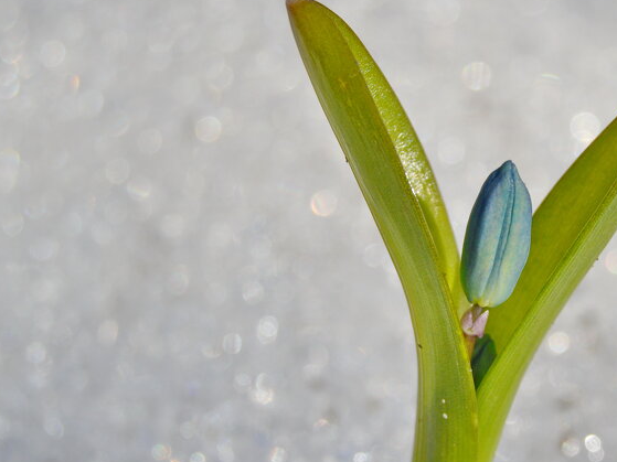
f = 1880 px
The blue flower bud at pixel x=497, y=237 — how wide is it in reality? Measure in mm. No need to be exact. 5
How far do you reckon the plant sprout at pixel x=466, y=296 is from the green leaf at pixel x=429, y=317? Measure in mm. No need to be exact. 4
